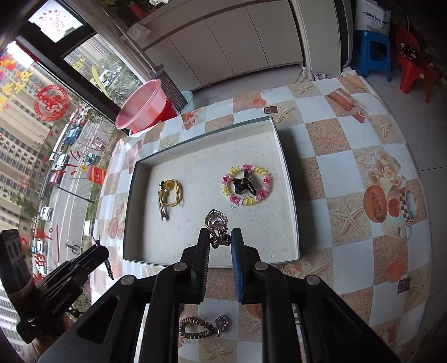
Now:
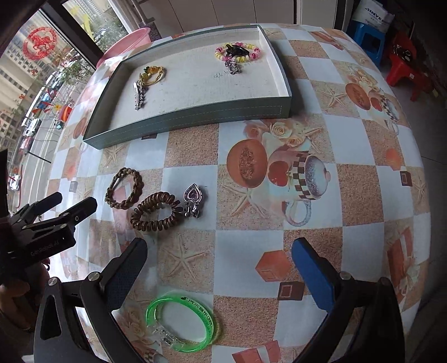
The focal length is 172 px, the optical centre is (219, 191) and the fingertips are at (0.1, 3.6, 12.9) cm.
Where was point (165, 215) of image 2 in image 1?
[203, 330]
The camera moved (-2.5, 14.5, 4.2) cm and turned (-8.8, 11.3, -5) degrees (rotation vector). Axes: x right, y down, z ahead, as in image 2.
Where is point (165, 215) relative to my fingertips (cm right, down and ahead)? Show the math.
Match in image 1: (203, 330)
Lens distortion: too large to triangulate
Depth by eye ≈ 17.6 cm
Right of the camera ≈ -5.7 cm
Down from the camera ≈ 2.6 cm
Offset = (right, down, depth) − fingertips = (-5.7, 2.6, 17.6) − (0.1, 3.6, 12.9) = (-5.8, -1.0, 4.7) cm
Would the fingertips close on that exact spot? no
